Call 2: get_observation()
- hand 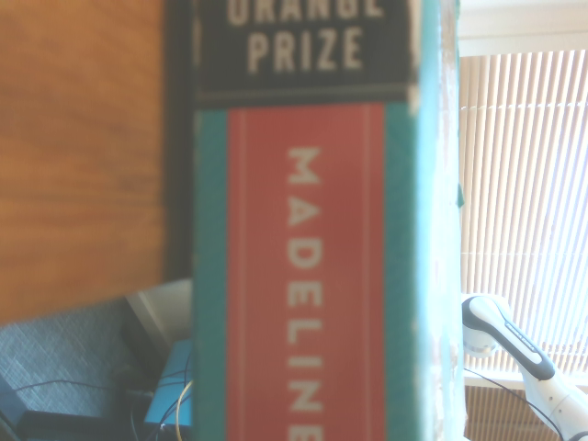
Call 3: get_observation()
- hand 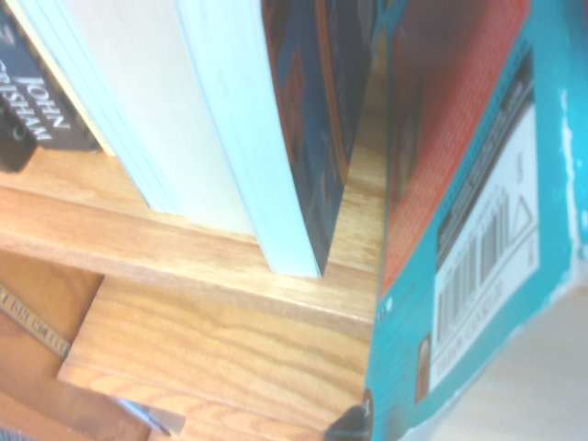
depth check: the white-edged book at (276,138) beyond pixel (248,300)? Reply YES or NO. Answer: NO
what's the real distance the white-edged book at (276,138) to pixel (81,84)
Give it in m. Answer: Around 0.07 m.
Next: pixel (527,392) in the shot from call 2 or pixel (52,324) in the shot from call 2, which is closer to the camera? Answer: Looks like pixel (527,392) in the shot from call 2.
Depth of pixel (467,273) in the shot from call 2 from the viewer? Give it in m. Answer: Estimated at 1.46 m.
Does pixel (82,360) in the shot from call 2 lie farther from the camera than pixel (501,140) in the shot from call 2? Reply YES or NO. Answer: YES
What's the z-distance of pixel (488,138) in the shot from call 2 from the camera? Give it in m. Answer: Maybe 1.18 m.
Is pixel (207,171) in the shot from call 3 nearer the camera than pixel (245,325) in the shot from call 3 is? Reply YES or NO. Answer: YES
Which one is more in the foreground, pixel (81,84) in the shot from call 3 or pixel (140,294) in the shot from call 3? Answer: Pixel (81,84) in the shot from call 3 is in front.
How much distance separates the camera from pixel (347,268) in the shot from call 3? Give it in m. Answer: 0.21 m.
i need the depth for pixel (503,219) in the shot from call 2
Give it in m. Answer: Roughly 1.33 m from the viewpoint.
